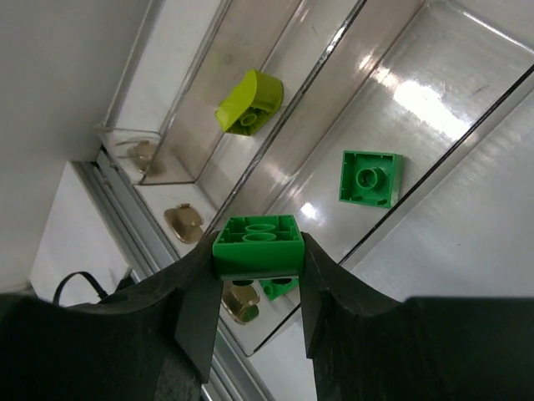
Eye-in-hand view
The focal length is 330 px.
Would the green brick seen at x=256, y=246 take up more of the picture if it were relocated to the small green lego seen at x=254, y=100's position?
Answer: no
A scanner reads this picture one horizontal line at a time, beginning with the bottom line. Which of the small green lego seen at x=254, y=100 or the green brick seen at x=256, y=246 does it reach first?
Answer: the green brick
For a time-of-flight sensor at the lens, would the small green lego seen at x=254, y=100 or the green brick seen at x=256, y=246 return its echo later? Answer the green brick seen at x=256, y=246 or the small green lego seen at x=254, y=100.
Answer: the small green lego
